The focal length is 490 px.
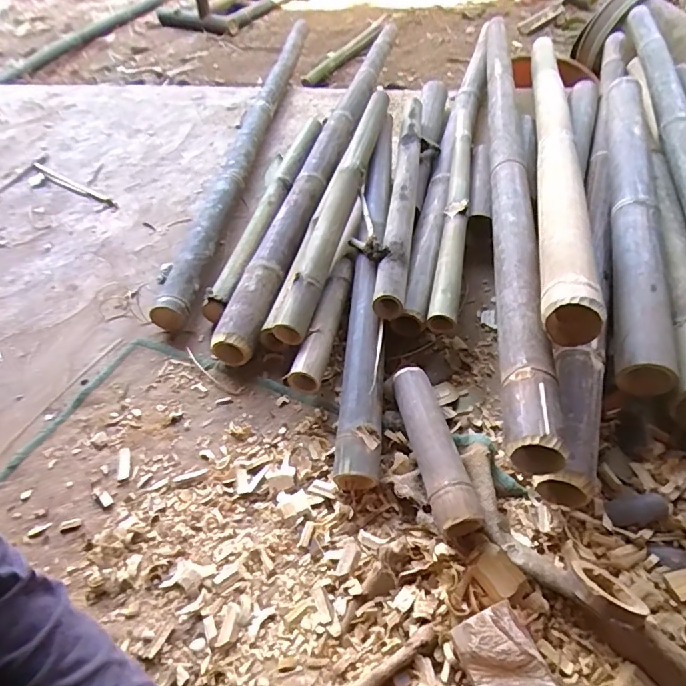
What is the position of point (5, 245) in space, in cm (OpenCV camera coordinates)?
(-69.9, -20.3, 102.1)

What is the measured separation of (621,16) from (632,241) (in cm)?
124.1

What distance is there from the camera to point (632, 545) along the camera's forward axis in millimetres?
550

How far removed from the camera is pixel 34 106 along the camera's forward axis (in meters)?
1.407

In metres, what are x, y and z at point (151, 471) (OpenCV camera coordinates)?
(-0.256, 0.171, 0.654)

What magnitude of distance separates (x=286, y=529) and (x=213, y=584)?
0.099m

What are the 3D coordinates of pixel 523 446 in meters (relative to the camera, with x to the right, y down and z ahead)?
(0.174, 0.100, 0.476)

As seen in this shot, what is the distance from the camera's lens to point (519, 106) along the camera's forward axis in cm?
133.8

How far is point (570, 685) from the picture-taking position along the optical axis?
1.549 ft

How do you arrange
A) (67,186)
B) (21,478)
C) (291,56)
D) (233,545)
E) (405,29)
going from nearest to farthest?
(233,545) → (21,478) → (67,186) → (291,56) → (405,29)

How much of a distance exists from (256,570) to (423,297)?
440 millimetres

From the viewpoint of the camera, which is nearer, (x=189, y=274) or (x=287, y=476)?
(x=287, y=476)

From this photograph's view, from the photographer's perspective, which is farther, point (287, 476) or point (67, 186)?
point (67, 186)

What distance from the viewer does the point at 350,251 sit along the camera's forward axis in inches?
33.22

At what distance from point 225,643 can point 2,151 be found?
4.194 feet

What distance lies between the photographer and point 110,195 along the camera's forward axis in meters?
1.104

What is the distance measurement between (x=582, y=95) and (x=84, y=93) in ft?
4.255

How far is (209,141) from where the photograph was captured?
1255 millimetres

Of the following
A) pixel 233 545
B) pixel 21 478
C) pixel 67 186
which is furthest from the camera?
pixel 67 186

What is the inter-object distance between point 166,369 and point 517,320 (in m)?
0.517

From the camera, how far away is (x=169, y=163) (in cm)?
121.3

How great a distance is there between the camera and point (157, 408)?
72.3 centimetres

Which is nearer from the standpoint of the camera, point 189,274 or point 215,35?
point 189,274
